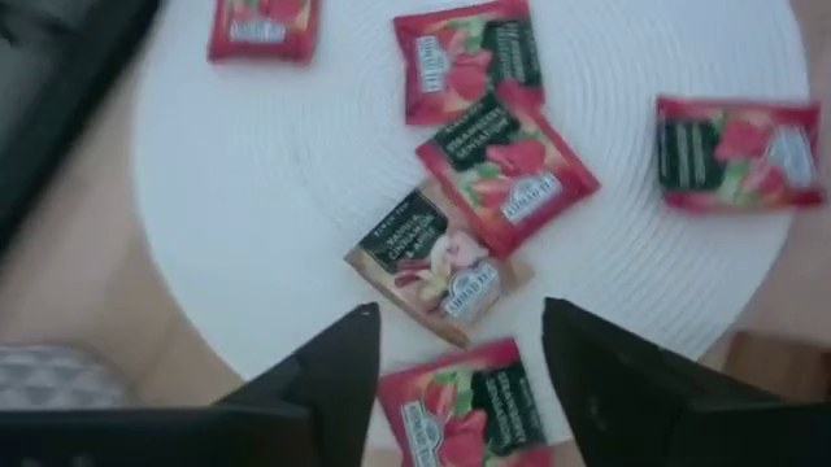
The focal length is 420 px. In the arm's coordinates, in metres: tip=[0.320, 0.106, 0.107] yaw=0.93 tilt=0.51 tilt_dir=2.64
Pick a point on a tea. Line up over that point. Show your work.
Tea: at (500, 175)
Going straight down, the gripper lands at: (456, 308)
Offset right in the image ≈ 0.023 m
Offset up in the image ≈ 0.067 m
Image right, in the arm's axes = (cos(yaw), sin(yaw)) = (cos(0.93), sin(0.93)) = (0.598, 0.802)
Image up, in the arm's axes = (-sin(yaw), cos(yaw)) = (-0.802, 0.598)
Move = offset right × image right + offset up × image up = 0.023 × (0.598, 0.802) + 0.067 × (-0.802, 0.598) = (-0.040, 0.059) m
Target = tip + move = (0.320, 0.106) + (-0.040, 0.059) = (0.280, 0.165) m
Distance to move = √((-0.040)² + 0.059²) = 0.071 m
Already lined up (within 0.02 m)? 0.071 ≥ 0.02, so no
